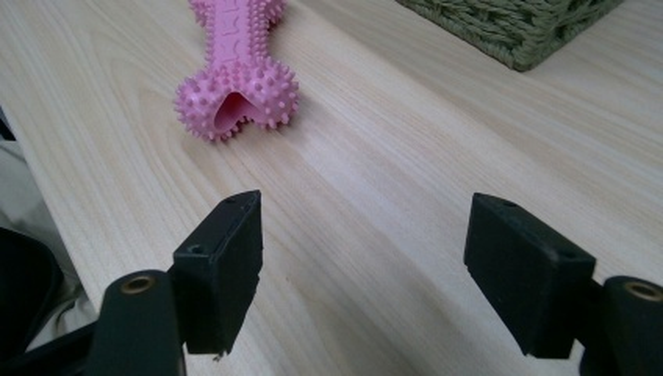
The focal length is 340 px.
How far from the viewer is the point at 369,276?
0.436 feet

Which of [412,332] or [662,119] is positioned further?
[662,119]

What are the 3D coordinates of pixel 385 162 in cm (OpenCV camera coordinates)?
(2.5, -1.2, 15.8)

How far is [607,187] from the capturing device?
0.462ft

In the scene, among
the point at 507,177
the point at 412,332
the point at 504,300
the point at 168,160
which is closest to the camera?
the point at 504,300

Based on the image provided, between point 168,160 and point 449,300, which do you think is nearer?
point 449,300

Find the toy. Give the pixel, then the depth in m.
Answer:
(240, 94), 0.166 m

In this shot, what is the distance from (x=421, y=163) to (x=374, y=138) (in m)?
0.026

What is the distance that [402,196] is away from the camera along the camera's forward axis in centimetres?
14.8

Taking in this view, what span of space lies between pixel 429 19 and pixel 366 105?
7.7 cm

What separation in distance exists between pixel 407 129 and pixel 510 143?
47 millimetres

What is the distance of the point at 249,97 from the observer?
0.500ft

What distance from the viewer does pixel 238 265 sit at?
7.7cm

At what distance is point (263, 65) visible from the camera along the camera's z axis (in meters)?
0.158

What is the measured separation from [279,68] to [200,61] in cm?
7.7

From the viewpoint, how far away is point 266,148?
0.169 metres

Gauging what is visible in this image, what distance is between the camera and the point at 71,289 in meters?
0.246

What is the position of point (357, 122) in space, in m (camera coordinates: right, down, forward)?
(0.013, -0.032, 0.171)
